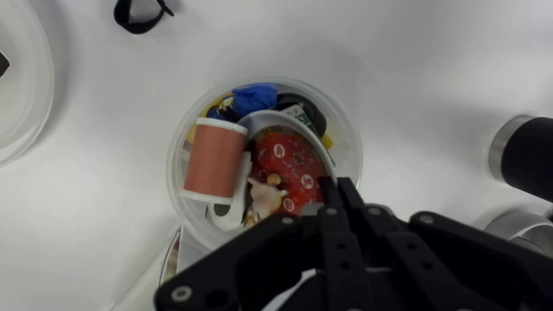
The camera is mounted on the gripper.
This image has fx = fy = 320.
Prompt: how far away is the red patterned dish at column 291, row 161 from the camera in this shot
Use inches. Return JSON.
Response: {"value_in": 7.1}

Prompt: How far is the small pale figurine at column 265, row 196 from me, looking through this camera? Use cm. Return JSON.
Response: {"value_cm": 18.2}

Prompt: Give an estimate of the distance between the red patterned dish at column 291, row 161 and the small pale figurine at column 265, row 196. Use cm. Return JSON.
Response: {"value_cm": 2.5}

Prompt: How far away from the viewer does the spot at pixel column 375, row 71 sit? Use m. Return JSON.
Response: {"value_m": 0.262}

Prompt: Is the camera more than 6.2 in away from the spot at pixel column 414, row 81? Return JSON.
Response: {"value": true}

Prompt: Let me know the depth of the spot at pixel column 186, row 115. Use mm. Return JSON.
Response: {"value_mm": 233}

